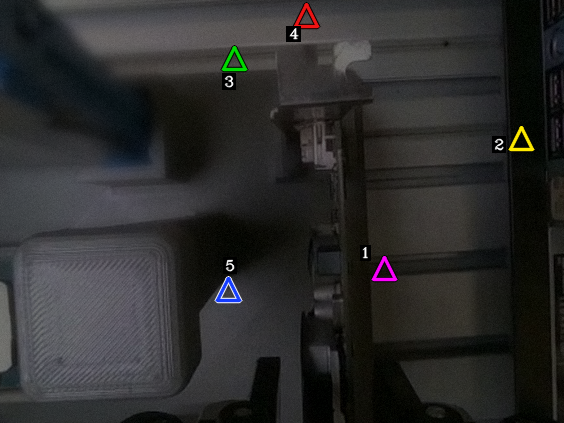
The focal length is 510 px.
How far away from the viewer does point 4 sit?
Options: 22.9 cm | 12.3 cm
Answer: 22.9 cm
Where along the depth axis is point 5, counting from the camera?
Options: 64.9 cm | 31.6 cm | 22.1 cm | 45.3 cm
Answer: 22.1 cm
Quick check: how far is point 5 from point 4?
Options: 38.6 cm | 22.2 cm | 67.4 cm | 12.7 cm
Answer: 12.7 cm
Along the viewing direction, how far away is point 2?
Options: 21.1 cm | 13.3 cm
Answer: 21.1 cm
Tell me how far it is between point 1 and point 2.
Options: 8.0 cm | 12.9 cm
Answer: 8.0 cm
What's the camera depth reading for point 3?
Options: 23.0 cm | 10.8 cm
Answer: 23.0 cm
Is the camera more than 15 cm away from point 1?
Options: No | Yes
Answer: Yes
